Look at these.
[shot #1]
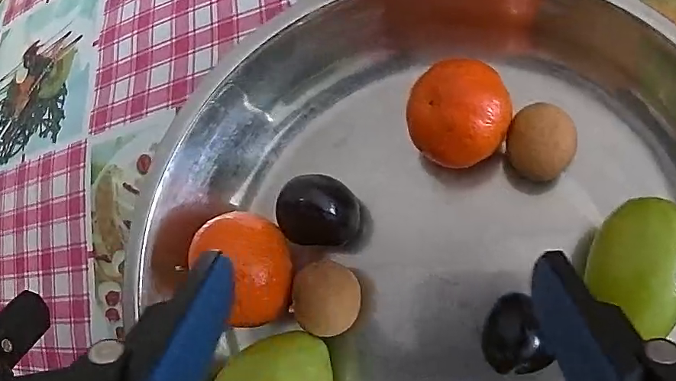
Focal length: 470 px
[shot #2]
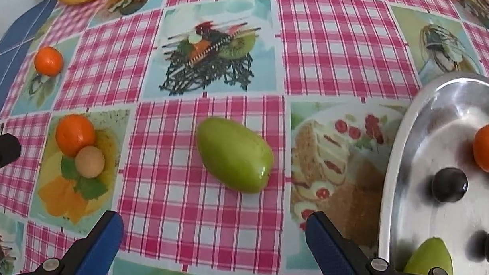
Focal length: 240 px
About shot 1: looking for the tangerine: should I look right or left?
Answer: Right.
